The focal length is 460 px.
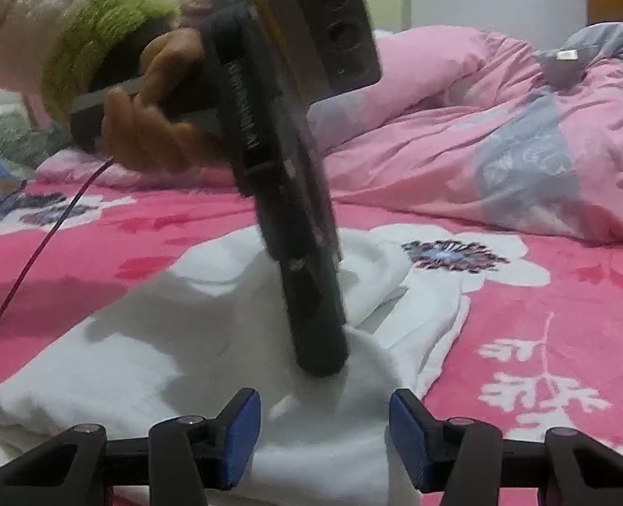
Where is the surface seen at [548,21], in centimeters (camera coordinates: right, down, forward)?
(129.9, -132.1, 214.1)

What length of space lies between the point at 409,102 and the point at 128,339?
0.70 m

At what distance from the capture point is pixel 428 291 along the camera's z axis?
1.065 ft

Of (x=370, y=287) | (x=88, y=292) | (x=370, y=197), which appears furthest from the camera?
(x=370, y=197)

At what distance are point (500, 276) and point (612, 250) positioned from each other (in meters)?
0.24

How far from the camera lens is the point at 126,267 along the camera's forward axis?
43.2 centimetres

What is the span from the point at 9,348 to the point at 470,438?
0.30m

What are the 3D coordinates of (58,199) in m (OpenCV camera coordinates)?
(-0.461, -0.105, 0.766)

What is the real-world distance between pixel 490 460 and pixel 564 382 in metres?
0.20

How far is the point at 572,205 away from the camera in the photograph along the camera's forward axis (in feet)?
1.80

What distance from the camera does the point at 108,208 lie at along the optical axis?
68.6 centimetres

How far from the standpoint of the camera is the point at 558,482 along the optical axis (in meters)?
0.06

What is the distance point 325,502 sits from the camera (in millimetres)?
127

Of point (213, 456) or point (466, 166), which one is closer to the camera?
point (213, 456)

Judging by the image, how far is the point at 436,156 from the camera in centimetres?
66.4

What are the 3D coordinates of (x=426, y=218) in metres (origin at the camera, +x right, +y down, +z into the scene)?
(0.160, -0.050, 0.642)

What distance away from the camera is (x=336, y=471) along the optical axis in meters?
0.13

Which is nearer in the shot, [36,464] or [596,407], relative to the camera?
[36,464]

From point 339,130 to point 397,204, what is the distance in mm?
194

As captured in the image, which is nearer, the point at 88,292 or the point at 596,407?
the point at 596,407

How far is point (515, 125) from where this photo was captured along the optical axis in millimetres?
665

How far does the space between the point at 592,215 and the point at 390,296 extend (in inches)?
16.11

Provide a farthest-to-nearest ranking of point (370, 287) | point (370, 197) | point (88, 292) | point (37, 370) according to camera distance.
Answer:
point (370, 197), point (88, 292), point (370, 287), point (37, 370)
